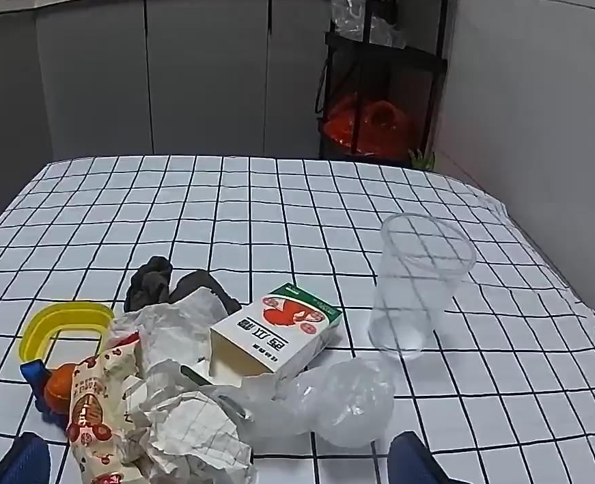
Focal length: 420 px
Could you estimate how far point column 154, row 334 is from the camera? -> 24.8 centimetres.
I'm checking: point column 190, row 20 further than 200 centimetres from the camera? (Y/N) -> N.
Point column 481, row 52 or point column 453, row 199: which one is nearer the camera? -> Point column 453, row 199.
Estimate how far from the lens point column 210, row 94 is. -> 124.0 centimetres.
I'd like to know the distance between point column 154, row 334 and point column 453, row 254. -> 22.1 centimetres.
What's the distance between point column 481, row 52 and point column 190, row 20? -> 80.8 centimetres.
